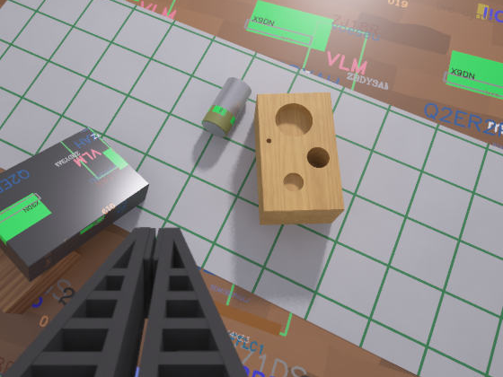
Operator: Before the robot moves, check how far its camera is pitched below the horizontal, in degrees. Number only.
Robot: 72
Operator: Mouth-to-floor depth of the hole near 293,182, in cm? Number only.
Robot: 0.5
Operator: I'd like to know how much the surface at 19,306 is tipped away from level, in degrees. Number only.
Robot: 90
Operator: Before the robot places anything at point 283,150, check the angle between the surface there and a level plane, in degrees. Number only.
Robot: 0
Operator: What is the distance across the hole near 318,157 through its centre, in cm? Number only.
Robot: 1.8
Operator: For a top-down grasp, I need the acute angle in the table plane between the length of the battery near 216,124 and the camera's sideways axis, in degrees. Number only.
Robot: 63
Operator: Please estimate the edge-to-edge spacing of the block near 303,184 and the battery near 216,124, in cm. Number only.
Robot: 1.1
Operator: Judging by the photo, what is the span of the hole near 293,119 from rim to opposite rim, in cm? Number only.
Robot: 3.1
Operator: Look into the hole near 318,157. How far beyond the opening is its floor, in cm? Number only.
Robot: 3.5
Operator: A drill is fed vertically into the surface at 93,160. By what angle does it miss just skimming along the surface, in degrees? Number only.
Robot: 65
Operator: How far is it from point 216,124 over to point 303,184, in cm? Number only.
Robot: 9.3
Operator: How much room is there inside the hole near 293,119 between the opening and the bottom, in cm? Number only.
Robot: 1.1
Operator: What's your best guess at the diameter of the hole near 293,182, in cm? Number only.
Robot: 1.6
